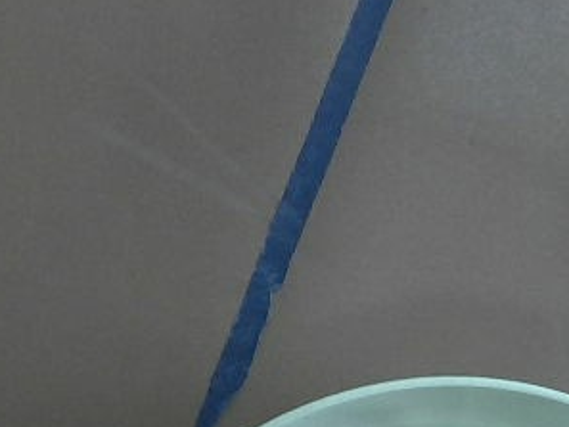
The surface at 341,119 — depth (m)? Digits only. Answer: 0.287
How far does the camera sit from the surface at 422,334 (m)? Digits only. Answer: 0.278
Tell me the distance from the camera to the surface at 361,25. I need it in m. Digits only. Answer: 0.291
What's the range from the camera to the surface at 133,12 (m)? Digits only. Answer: 0.293
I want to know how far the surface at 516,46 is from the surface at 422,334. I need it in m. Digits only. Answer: 0.099
